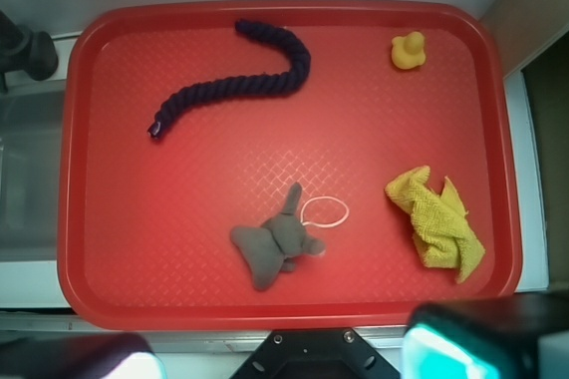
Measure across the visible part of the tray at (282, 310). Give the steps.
Physical size: about 40.1 cm
Edges: (61, 170), (511, 157)
Apparent size = sqrt((511 - 61)^2 + (170 - 157)^2) = 450 px
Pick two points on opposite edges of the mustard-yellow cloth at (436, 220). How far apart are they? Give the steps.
Physical size: about 10.5 cm
Edges: (410, 170), (466, 278)
Apparent size = sqrt((466 - 410)^2 + (278 - 170)^2) = 122 px
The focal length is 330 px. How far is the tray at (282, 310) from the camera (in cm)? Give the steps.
Distance = focal length * physical size / apparent size = 330 * 40.1 / 450 = 29.4 cm
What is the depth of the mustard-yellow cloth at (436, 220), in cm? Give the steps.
Distance = focal length * physical size / apparent size = 330 * 10.5 / 122 = 28.4 cm
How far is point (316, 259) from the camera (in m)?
0.28
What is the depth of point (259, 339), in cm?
27.9
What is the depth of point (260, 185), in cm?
28.9
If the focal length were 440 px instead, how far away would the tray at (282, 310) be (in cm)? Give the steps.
Distance = focal length * physical size / apparent size = 440 * 40.1 / 450 = 39.2 cm
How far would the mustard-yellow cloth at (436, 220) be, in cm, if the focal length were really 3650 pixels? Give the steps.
Distance = focal length * physical size / apparent size = 3650 * 10.5 / 122 = 314.1 cm
